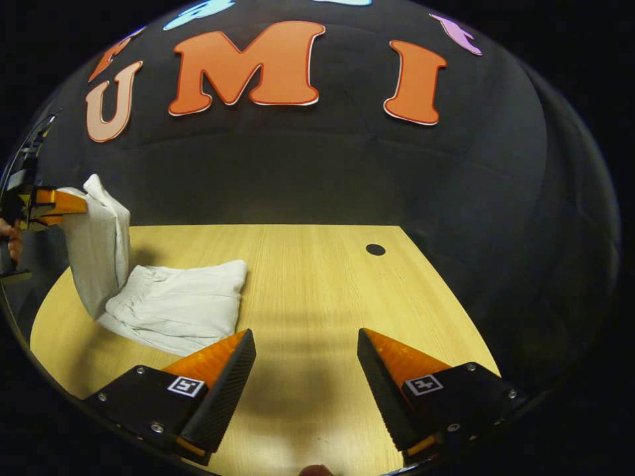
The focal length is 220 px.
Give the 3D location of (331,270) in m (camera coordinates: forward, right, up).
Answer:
(0.475, 0.033, -0.082)

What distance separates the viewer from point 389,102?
0.38 meters

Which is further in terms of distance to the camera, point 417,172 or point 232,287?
point 417,172

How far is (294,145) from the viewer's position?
1.501 ft

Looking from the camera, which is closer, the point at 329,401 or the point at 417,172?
the point at 329,401

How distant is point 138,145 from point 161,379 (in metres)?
0.67

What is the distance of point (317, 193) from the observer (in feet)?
1.86

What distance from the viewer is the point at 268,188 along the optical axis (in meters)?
0.55

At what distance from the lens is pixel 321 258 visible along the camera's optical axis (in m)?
0.52

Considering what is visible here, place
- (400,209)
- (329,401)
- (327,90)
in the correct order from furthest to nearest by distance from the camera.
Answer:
1. (400,209)
2. (327,90)
3. (329,401)

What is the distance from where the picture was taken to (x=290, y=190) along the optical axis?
1.819ft

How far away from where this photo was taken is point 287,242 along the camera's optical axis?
56.6cm

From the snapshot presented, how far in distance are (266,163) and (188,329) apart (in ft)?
1.47

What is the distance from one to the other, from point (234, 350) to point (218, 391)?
0.146ft

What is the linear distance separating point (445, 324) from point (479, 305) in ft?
1.54

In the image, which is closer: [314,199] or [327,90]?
[327,90]

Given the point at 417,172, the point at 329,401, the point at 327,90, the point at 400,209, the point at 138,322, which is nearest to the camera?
the point at 329,401

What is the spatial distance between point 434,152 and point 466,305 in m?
0.63

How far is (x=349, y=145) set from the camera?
462 mm

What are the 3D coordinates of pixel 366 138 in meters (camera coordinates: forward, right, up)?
(0.449, 0.120, 0.270)

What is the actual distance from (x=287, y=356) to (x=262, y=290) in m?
0.17

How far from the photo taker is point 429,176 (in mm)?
525

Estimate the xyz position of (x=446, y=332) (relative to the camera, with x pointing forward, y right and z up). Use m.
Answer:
(0.313, 0.251, -0.201)
